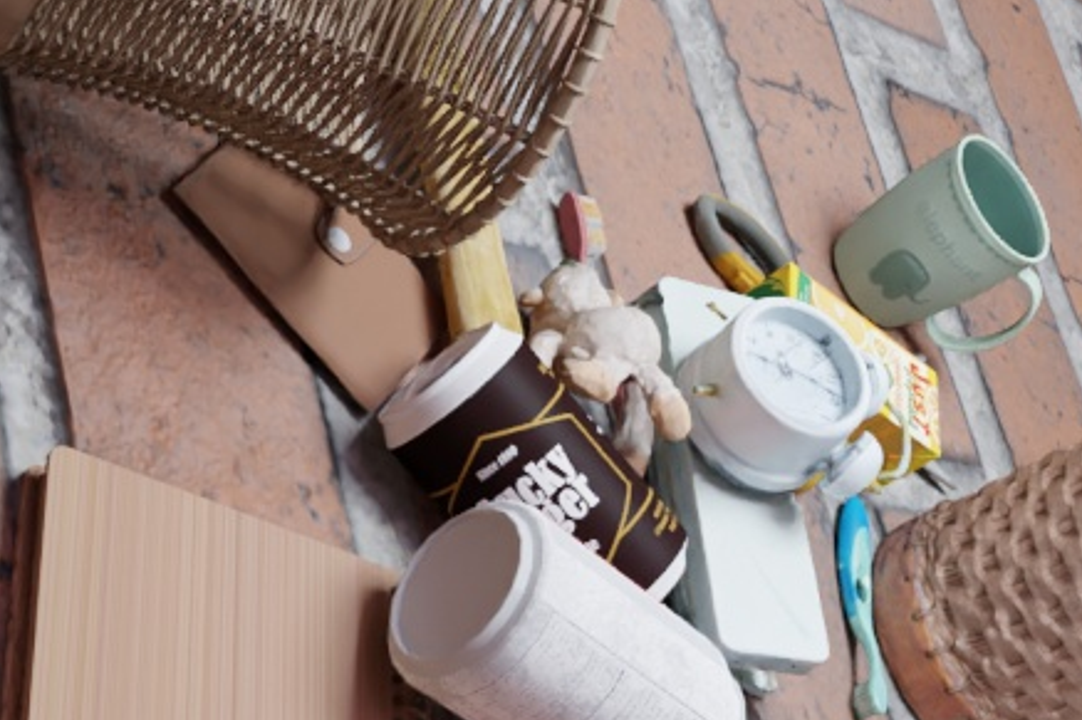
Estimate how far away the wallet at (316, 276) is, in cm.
94.7
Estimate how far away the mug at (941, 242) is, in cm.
130.1
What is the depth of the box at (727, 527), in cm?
106.6
